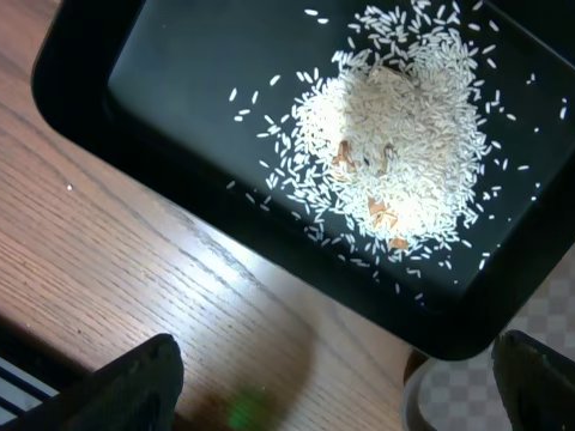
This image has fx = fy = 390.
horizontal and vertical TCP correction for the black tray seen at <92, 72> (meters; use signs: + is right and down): [-0.13, -0.05]
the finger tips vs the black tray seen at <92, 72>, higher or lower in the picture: lower
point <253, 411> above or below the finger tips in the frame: below
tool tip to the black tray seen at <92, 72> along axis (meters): 0.15
